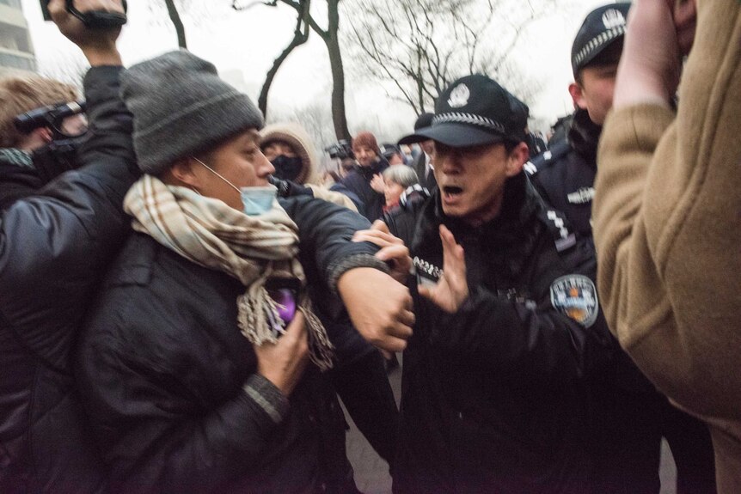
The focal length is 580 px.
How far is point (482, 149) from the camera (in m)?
1.107
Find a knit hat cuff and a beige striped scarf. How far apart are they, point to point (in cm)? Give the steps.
Knit hat cuff: pixel (193, 130), depth ~ 94.4 cm
Beige striped scarf: pixel (230, 252), depth ~ 90.6 cm
Gap in the image plane ~ 20.9 cm
Depth gap = 94.4 - 90.6 = 3.8 cm
Total distance = sqrt(gap in the image plane**2 + depth gap**2) = sqrt(20.9**2 + 3.8**2) = 21.2 cm
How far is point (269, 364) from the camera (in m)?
0.931
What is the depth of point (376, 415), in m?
1.362
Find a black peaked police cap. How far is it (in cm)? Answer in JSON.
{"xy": [474, 116], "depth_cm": 111.1}
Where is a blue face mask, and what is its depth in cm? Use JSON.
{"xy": [250, 195], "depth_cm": 98.8}
